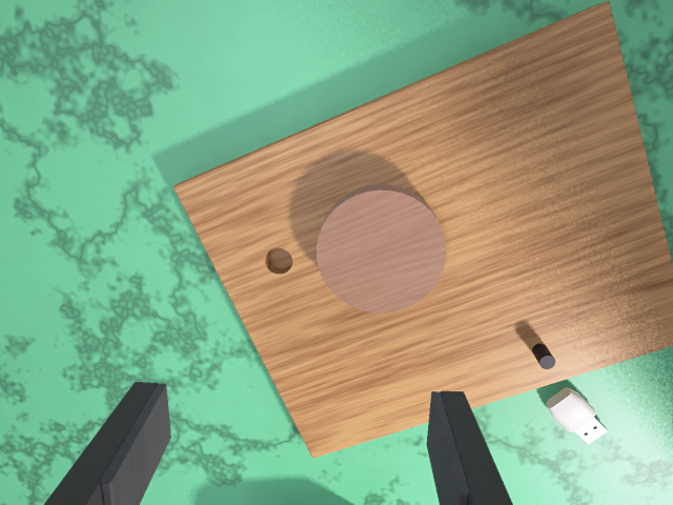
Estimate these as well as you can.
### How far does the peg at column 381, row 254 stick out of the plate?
approx. 1.2 cm

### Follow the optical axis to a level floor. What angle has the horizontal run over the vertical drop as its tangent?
approx. 19 degrees

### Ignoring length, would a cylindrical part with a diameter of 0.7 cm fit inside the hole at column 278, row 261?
yes

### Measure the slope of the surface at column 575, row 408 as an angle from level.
approx. 2 degrees

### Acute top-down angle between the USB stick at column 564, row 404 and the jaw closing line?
approx. 43 degrees

